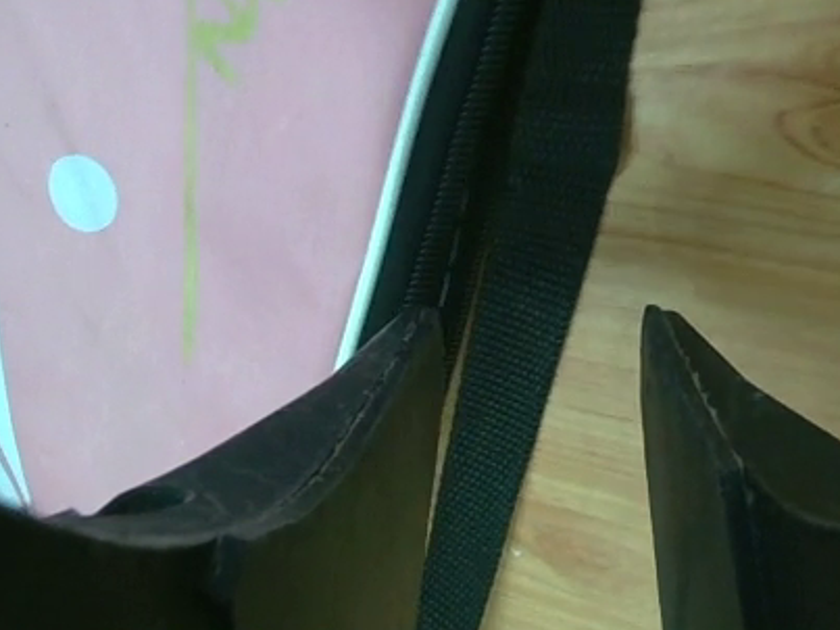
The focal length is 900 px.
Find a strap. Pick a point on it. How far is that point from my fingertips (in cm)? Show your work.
Where the fingertips would meet: pixel (505, 327), depth ~ 14.9 cm
Strap: pixel (547, 207), depth ~ 16.3 cm
Forward = object depth - fingertip depth = 16.3 - 14.9 = 1.4 cm
Right of the fingertips ~ 0.7 cm
Down from the fingertips ~ -2.0 cm
Distance = sqrt(forward**2 + right**2 + down**2) = sqrt(1.4**2 + 0.7**2 + (-2.0)**2) = 2.5 cm
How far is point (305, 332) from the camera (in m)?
0.194
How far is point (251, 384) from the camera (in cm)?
20.7
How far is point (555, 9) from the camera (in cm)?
15.0
